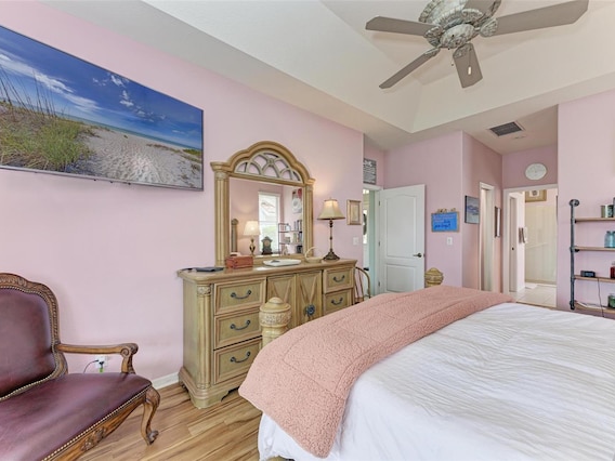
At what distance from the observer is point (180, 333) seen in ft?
7.46

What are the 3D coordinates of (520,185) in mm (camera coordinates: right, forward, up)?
(3772, 4811, 796)

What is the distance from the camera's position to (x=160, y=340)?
7.14ft

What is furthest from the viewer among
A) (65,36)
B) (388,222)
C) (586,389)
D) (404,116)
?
(388,222)

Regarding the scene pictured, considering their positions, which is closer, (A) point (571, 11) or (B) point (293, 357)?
(B) point (293, 357)

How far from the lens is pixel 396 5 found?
2.23 metres

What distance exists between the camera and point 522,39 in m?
2.59

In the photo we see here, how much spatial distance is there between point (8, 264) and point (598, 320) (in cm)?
340

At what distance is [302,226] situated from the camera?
308 centimetres

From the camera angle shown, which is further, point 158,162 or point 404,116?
point 404,116

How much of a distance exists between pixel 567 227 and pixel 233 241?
11.6 feet

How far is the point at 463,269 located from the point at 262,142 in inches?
123

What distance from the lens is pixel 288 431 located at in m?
1.00

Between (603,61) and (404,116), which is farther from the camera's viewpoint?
(404,116)

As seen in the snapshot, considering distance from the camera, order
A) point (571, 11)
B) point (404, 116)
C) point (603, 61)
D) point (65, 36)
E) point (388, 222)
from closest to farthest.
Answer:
1. point (571, 11)
2. point (65, 36)
3. point (603, 61)
4. point (404, 116)
5. point (388, 222)

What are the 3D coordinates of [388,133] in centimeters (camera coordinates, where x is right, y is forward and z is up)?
(114, 384, 136)

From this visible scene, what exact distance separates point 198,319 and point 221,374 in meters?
0.46

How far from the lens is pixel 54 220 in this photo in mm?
1732

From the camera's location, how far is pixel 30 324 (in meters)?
1.45

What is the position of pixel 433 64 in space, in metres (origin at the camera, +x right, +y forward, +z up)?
(1.39, 2.99, 1.82)

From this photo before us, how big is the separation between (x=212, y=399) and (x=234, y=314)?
0.60 m

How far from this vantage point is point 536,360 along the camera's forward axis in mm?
1092

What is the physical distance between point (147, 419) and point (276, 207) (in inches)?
76.0
